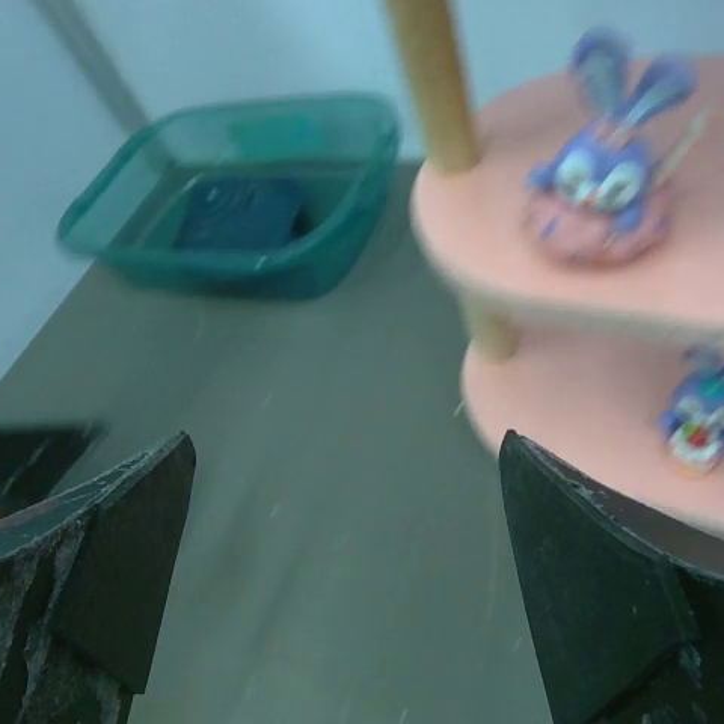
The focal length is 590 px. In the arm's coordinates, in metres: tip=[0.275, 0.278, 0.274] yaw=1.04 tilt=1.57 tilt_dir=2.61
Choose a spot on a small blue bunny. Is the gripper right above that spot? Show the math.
Small blue bunny: at (605, 169)
Spot straight below the gripper: (494, 679)
Error right in the picture ≈ 0.089 m
Error up in the picture ≈ 0.107 m
Picture right, in the arm's axes = (cos(yaw), sin(yaw)) = (cos(1.04), sin(1.04)) = (0.506, 0.862)
Picture up, in the arm's axes = (-sin(yaw), cos(yaw)) = (-0.862, 0.506)
Move = error right * picture right + error up * picture up = 0.089 * (0.506, 0.862) + 0.107 * (-0.862, 0.506) = (-0.047, 0.131) m
New position = tip + move = (0.275, 0.278) + (-0.047, 0.131) = (0.228, 0.409) m
Length of the move = sqrt((-0.047)^2 + 0.131^2) = 0.139 m
Lined up (within 0.02 m)? 0.139 >= 0.02, so no
